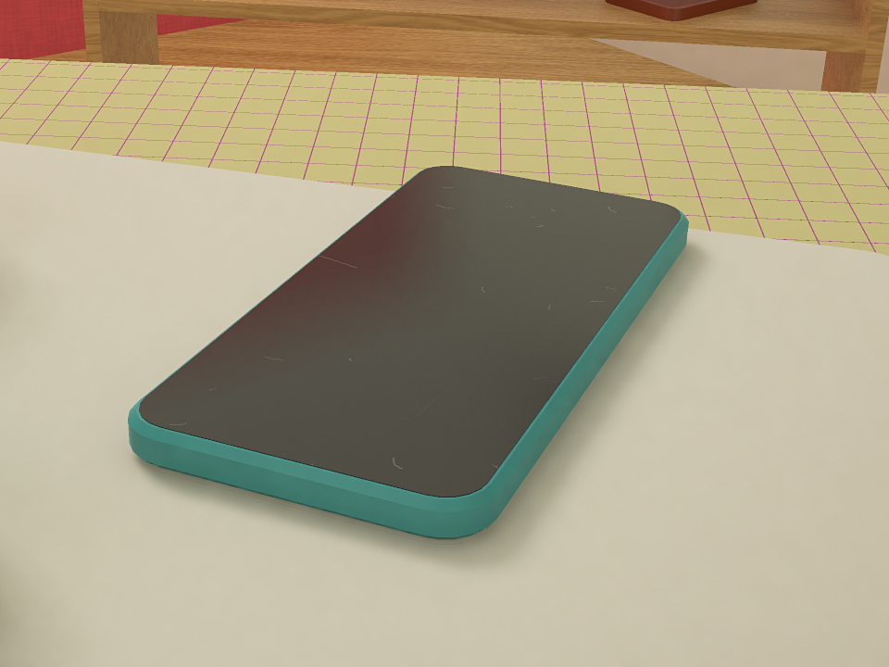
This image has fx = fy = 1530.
The distance between the lens and the point at column 352, row 335 is 30cm.
By my estimate, the phone near column 419, row 352 is 30cm from the camera.
distance from the point at column 89, row 627 to the point at column 352, row 335 is roughly 9cm
The camera sees the point at column 426, row 6 at a depth of 161cm.
By my estimate, the point at column 484, row 460 is 26cm from the camera.
Depth comparison of the point at column 579, row 282 and the point at column 509, row 498: the farther is the point at column 579, row 282.
The distance between the lens and the point at column 89, row 627 is 23cm.
